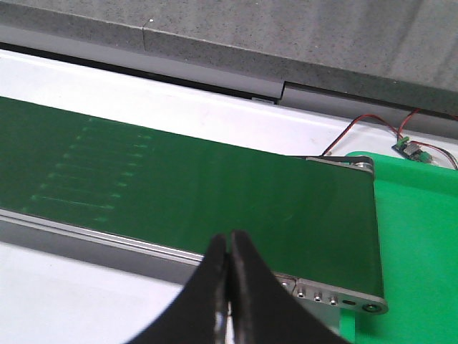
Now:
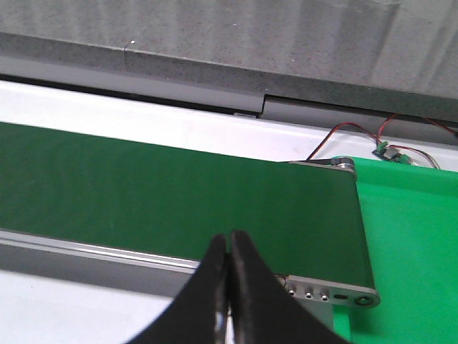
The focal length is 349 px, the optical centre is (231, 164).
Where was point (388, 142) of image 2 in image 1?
[410, 138]
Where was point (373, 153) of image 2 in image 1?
[392, 147]
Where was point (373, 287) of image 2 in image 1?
[382, 294]
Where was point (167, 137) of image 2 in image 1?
[182, 121]
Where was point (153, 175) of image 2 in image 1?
[168, 165]
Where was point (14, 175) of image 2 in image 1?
[32, 158]
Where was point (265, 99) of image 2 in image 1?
[285, 86]
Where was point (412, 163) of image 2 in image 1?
[433, 162]
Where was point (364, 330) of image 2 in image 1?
[369, 333]
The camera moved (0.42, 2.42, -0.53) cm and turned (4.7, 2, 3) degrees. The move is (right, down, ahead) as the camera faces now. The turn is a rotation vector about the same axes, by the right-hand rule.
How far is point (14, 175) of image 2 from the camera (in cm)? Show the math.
Match in image 1: (32, 158)
Lens distortion: small
Without the rotation = (32, 158) rotated by (-4.7, -2, -3) degrees = (16, 198)
Shift in y = 198 - 175 = 23 px
Pixels from centre = 198 - 164 = 34 px
Depth = (focal length * move down - pixels from centre * move ahead) / shift = (349 * 2.42 - 34 * (-0.53)) / 23 = (844.58 - (-18.02)) / 23 = 862.6 / 23 = 37.5 cm
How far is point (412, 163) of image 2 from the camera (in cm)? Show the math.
Match in image 1: (433, 162)
Lens distortion: small
Without the rotation = (433, 162) rotated by (-4.7, -2, -3) degrees = (418, 180)
Shift in y = 180 - 163 = 17 px
Pixels from centre = 180 - 164 = 16 px
Depth = (focal length * move down - pixels from centre * move ahead) / shift = (349 * 2.42 - 16 * (-0.53)) / 17 = (844.58 - (-8.48)) / 17 = 853.06 / 17 = 50.2 cm
